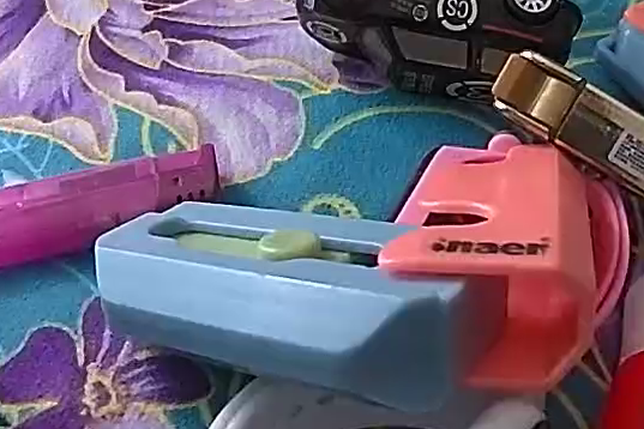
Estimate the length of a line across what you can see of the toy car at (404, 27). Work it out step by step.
True size ≈ 7.0 cm
Opposite edges: (298, 18), (571, 42)
Size in pixels = √((571 − 298)² + (42 − 18)²) = 274 px
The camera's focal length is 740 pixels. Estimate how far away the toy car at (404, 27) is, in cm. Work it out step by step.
Depth = focal length × true size / size in pixels = 740 × 7.0 / 274 = 18.9 cm
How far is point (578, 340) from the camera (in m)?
0.107
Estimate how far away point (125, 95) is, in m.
0.189
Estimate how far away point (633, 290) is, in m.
0.147
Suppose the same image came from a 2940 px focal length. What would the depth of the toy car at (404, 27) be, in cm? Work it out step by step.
Depth = focal length × true size / size in pixels = 2940 × 7.0 / 274 = 75.1 cm
